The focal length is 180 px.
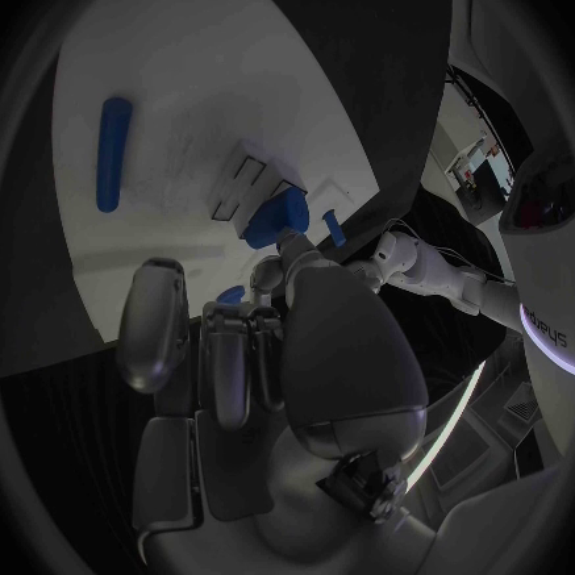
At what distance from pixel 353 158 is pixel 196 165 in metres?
0.160

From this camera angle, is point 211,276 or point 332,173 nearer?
point 332,173

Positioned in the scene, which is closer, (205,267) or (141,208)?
(141,208)

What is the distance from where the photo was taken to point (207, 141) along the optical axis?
0.285 ft

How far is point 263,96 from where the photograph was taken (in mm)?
80

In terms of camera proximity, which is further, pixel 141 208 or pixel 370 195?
pixel 370 195

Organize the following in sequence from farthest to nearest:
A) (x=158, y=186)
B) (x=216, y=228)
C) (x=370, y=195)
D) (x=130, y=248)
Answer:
(x=370, y=195), (x=216, y=228), (x=130, y=248), (x=158, y=186)

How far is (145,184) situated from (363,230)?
0.504m

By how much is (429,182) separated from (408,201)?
1.024m

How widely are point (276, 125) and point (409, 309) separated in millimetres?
1263

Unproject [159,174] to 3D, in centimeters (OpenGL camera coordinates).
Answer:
(-7.9, 5.6, -8.4)

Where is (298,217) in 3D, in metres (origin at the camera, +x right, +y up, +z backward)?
(0.009, 0.045, -0.140)

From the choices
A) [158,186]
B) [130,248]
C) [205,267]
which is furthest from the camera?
[205,267]

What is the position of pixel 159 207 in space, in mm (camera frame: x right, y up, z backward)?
(-92, 47, -103)

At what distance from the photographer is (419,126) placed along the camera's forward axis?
160mm

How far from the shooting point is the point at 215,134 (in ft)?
0.283

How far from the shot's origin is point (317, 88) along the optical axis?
0.289 ft

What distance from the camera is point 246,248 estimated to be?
0.225 metres

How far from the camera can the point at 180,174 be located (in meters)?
0.094

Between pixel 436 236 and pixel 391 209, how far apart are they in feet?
3.074

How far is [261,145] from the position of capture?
0.110 metres

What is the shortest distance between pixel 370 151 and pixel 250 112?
154 millimetres

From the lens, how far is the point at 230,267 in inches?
9.79
